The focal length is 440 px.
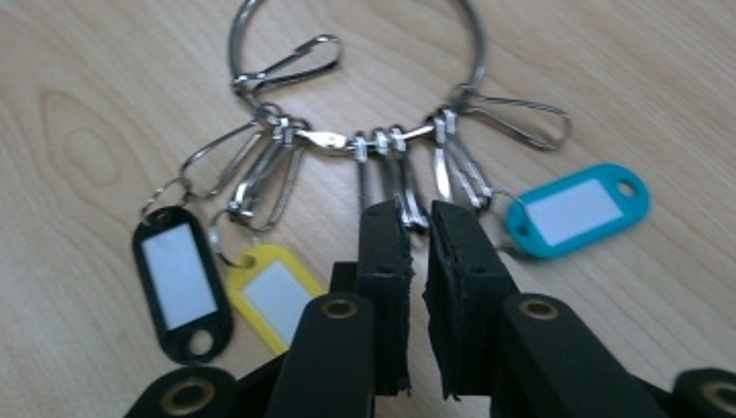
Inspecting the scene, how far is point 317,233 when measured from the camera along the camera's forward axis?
0.135 m

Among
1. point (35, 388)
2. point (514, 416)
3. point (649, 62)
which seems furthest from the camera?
point (649, 62)

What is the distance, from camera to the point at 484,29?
158 mm

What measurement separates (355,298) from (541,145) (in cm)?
9.7

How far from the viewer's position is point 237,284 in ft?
0.417

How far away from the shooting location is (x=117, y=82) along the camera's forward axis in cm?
15.2

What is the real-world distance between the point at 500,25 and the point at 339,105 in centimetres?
6.6

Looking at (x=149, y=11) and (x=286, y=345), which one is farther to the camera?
(x=149, y=11)

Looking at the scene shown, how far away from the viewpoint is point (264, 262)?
0.129m

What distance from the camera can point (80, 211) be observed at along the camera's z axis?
13.7 centimetres

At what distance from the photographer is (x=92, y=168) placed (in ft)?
0.465

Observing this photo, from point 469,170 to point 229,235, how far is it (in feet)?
0.251

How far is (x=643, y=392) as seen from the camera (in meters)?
0.052

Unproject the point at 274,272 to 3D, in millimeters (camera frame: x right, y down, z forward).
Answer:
(-27, 18, 128)

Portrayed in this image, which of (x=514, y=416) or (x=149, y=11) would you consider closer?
(x=514, y=416)

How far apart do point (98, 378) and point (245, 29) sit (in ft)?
0.395

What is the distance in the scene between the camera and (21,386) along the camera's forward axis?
0.121 meters

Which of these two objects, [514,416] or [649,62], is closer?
[514,416]

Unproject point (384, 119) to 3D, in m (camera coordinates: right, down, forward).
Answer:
(0.006, -0.030, 0.148)

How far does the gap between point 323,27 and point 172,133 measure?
2.53 inches

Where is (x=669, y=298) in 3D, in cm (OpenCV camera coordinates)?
(8.9, 2.6, 12.8)

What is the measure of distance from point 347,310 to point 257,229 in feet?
0.230

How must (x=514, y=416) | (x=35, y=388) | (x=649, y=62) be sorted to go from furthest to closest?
(x=649, y=62) → (x=35, y=388) → (x=514, y=416)
